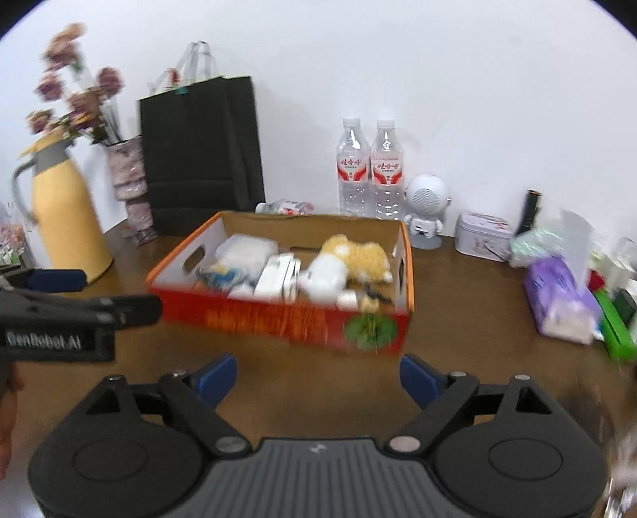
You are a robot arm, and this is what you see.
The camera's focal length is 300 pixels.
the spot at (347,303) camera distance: 37.3 centimeters.
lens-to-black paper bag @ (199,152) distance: 48.9 centimeters.
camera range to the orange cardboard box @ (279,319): 32.0 centimeters.
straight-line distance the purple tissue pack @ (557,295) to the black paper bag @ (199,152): 63.9 centimeters.
